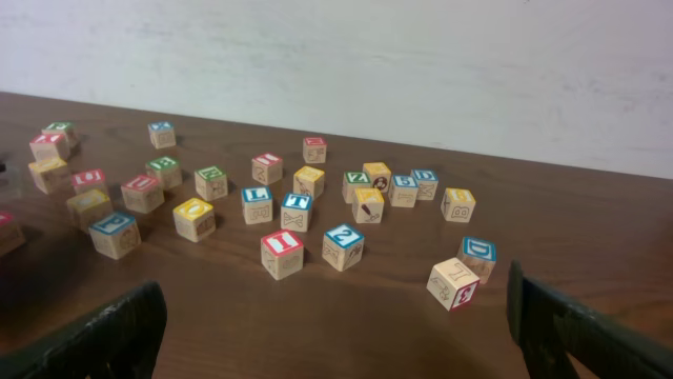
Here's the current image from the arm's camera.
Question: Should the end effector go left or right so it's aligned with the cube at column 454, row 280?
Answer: Right

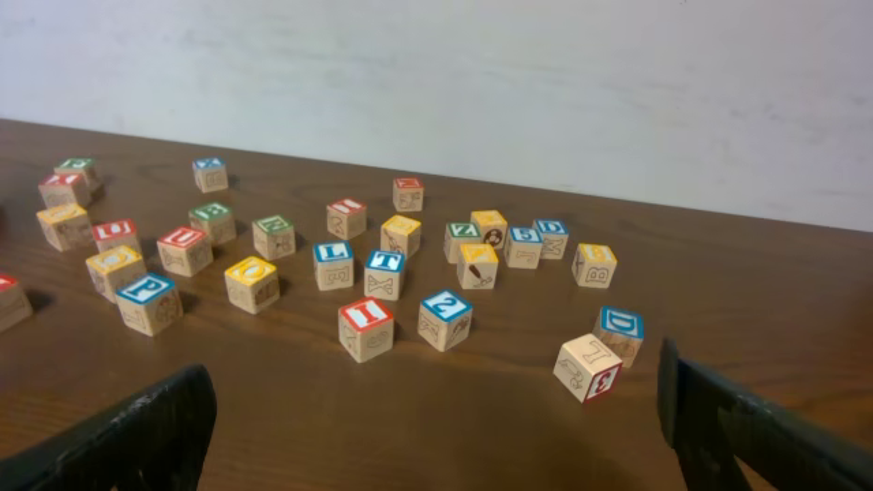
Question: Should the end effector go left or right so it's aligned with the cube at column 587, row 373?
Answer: Right

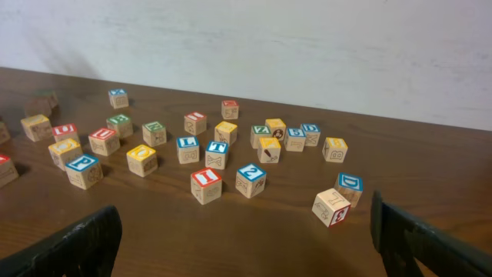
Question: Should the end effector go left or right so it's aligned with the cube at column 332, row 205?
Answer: Right

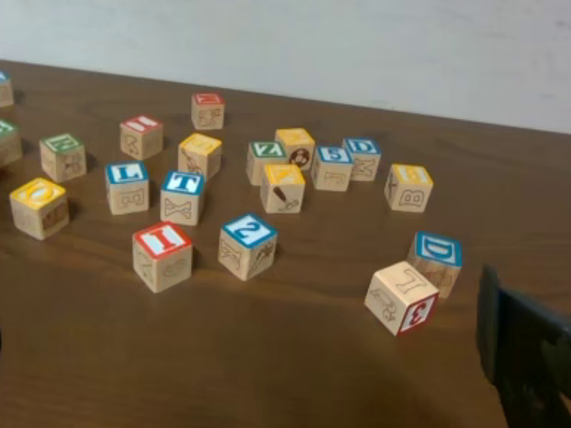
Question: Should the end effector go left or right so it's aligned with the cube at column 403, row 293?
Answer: Right

